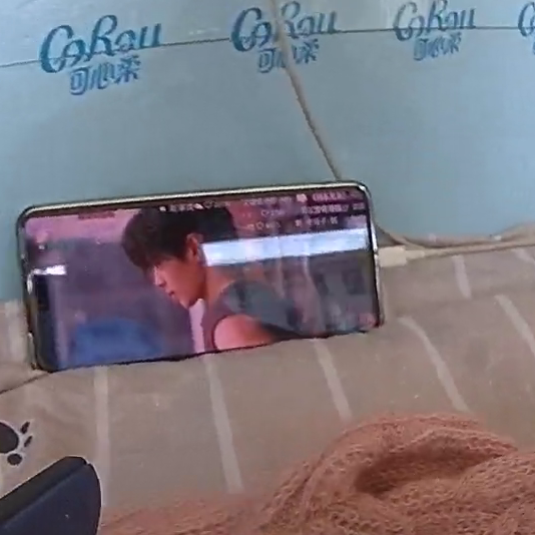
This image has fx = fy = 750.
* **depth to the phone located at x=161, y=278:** 31.0 centimetres
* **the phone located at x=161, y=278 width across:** 6.8 centimetres
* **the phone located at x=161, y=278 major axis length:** 15.6 centimetres
